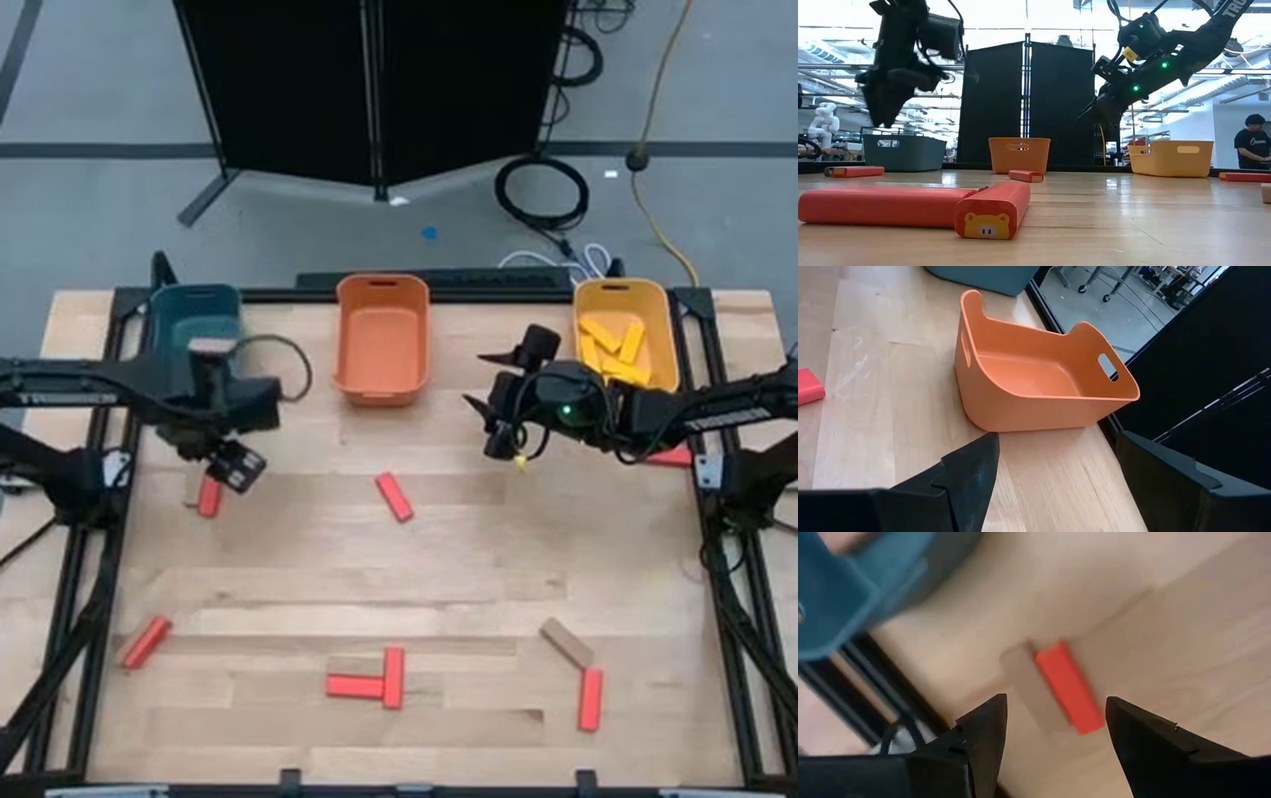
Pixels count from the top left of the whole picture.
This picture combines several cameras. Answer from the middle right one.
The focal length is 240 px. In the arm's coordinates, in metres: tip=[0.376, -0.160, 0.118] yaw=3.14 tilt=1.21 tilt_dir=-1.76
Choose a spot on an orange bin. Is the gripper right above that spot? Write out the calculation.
Orange bin: pixel (1042, 377)
Spot straight below the gripper: (980, 526)
Error right in the picture ≈ 0.052 m
Error up in the picture ≈ 0.201 m
Picture right, in the arm's axes = (cos(yaw), sin(yaw)) = (cos(3.14), sin(3.14)) = (-1.000, 0.002)
Picture up, in the arm's axes = (-sin(yaw), cos(yaw)) = (-0.002, -1.000)
Move = error right × picture right + error up × picture up = 0.052 × (-1.000, 0.002) + 0.201 × (-0.002, -1.000) = (-0.052, -0.201) m
New position = tip + move = (0.376, -0.160) + (-0.052, -0.201) = (0.324, -0.361) m
Distance to move = √((-0.052)² + (-0.201)²) = 0.208 m
Lined up (within 0.02 m)? 0.208 ≥ 0.02, so no
